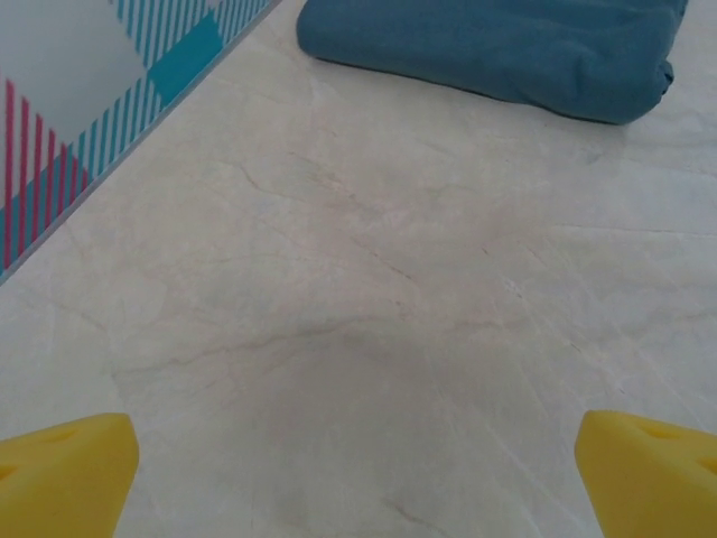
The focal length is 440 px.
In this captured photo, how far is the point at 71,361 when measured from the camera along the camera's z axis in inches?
8.13

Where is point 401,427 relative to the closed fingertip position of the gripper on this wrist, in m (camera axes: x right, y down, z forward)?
(0.019, 0.029, 0.087)

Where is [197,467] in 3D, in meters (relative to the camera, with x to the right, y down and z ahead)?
(-0.063, 0.080, 0.178)

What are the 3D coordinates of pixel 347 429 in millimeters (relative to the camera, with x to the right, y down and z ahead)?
(-2, 66, 181)

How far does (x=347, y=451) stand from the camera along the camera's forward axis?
177mm

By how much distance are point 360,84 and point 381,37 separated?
0.03m

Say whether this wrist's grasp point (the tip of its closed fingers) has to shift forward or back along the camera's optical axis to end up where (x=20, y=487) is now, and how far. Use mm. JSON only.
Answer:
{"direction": "back", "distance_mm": 30}

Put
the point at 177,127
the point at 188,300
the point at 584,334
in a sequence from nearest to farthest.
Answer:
1. the point at 584,334
2. the point at 188,300
3. the point at 177,127

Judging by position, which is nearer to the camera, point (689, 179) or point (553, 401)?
point (553, 401)

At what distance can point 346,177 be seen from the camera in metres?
0.25

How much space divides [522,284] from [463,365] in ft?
0.17

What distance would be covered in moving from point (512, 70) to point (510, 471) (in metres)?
0.20

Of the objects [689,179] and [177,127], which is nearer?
[689,179]

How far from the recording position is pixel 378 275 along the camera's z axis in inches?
8.51

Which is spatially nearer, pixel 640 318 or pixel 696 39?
pixel 640 318

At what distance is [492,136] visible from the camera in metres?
0.26

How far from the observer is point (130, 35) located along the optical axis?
1.030 ft

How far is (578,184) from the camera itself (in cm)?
23.4

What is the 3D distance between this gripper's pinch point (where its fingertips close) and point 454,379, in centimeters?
10.5

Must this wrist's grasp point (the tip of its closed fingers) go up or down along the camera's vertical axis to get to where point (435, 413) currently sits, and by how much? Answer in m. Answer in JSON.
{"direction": "down", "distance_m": 0.024}

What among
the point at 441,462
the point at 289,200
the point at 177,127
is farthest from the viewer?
the point at 177,127

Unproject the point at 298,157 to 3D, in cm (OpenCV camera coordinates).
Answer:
(-3.2, -6.7, 26.0)

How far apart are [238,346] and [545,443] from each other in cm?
13.6

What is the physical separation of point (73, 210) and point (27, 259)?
0.04 metres

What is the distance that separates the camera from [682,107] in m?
0.26

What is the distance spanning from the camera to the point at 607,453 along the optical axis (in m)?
0.08

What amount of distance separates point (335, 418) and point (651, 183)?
20.3 centimetres
